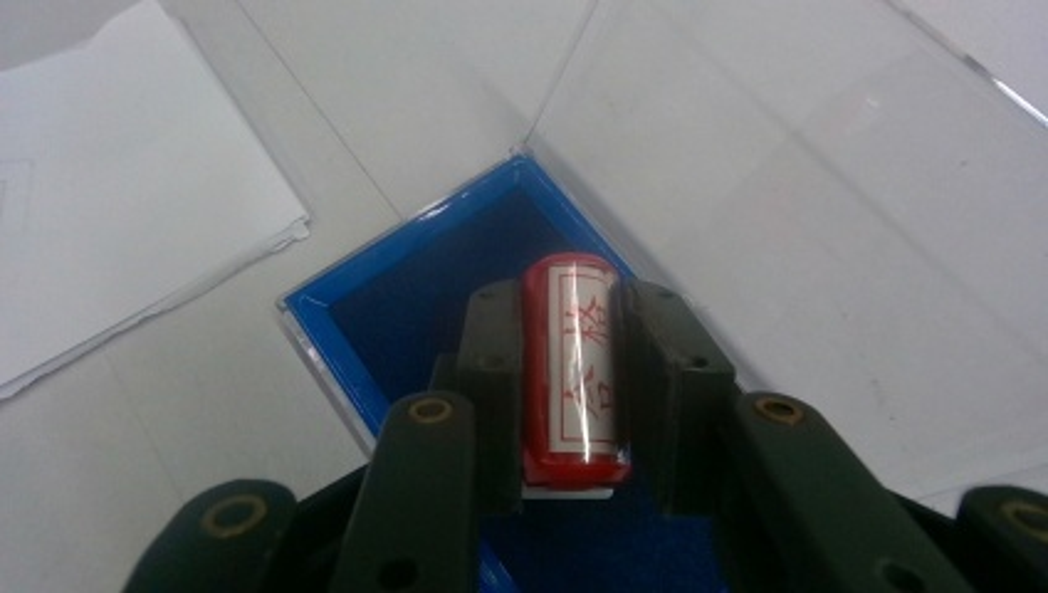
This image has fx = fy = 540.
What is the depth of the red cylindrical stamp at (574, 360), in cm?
9.2
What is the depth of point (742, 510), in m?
0.068
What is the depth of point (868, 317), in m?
0.171
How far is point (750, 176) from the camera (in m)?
0.187
